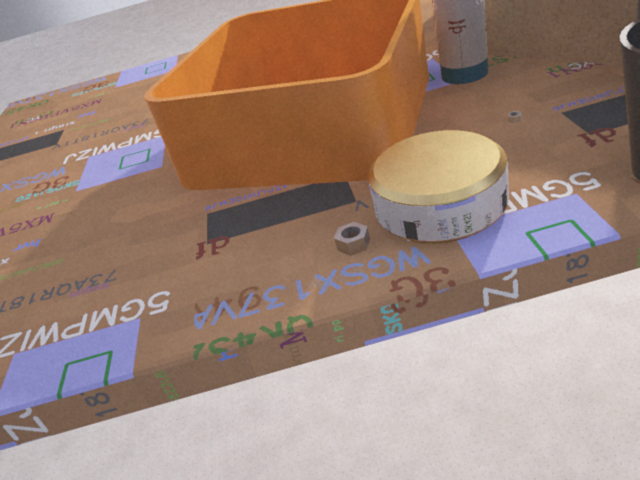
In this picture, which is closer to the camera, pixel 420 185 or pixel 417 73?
pixel 420 185

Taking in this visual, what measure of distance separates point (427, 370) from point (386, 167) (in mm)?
763

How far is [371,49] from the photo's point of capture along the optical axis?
57.6cm

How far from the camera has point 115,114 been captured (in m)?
0.677

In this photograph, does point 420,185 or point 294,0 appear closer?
point 420,185

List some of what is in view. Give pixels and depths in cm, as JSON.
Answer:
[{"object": "bin", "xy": [294, 114], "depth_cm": 41.3}, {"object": "can", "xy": [440, 186], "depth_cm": 33.9}]

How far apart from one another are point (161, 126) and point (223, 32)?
16.6 centimetres

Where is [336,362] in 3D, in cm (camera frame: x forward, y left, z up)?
(112.8, -3.2, -23.5)

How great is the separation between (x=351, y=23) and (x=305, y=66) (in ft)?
0.220

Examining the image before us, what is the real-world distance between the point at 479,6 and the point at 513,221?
0.759 feet

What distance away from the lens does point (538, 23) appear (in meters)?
0.516

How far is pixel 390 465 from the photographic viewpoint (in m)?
0.929

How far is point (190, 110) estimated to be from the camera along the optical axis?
1.423 ft

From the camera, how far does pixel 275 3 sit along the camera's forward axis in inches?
138.69

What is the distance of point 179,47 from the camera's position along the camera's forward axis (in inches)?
126.77

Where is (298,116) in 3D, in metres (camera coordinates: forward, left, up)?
(0.414, 0.015, 0.087)

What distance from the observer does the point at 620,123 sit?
0.415 metres

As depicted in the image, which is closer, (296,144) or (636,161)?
(636,161)
